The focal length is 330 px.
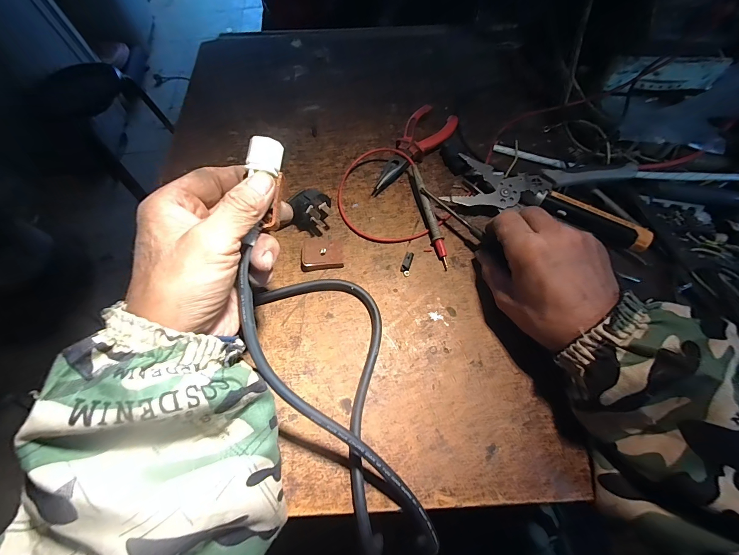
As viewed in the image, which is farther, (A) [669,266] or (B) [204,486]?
(A) [669,266]

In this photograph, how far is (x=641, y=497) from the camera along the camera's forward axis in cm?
22.4

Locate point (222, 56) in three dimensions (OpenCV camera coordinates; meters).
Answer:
(-0.212, -0.316, 0.468)

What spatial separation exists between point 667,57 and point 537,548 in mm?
626

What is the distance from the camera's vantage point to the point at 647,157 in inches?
14.70

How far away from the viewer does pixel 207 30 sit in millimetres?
1990

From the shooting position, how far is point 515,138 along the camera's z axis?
403mm

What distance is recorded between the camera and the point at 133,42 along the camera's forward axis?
1.78m

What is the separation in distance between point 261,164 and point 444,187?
219mm

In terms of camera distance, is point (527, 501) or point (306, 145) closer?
point (527, 501)

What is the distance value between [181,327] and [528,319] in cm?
24.1

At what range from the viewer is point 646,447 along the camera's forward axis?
0.714ft

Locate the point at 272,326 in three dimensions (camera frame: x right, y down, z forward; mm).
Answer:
(-90, 45, 301)

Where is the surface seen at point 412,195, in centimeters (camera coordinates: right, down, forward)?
(4.8, -9.2, 36.6)

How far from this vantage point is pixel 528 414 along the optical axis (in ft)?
0.89

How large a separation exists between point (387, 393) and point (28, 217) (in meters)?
1.60

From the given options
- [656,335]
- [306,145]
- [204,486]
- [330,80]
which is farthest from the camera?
[330,80]

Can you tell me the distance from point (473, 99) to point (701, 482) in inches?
16.78

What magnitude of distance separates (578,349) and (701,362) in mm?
61

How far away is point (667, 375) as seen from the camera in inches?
7.79

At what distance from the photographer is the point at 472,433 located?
264 mm

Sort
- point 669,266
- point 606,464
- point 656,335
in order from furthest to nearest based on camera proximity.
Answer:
point 669,266
point 606,464
point 656,335
